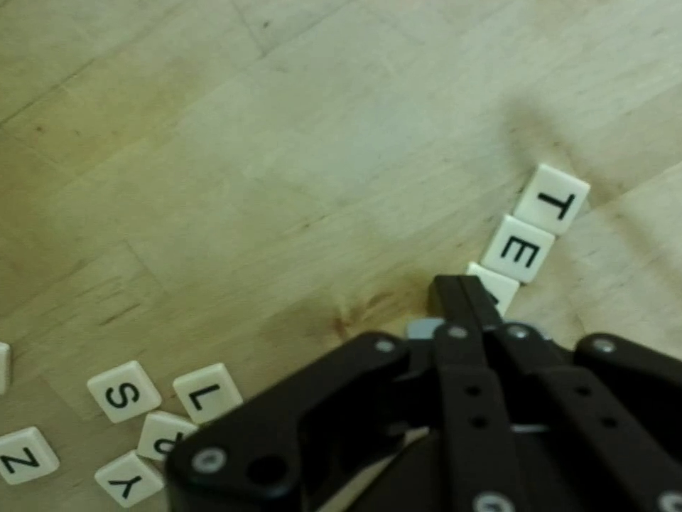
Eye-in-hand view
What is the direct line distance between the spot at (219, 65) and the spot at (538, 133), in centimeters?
Approximately 9.8 cm.
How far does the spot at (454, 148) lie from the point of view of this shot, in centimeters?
Approximately 16.1 cm.
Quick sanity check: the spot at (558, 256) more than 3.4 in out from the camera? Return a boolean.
True
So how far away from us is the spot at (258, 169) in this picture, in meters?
Approximately 0.162 m.
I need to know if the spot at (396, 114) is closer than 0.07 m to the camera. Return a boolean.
False
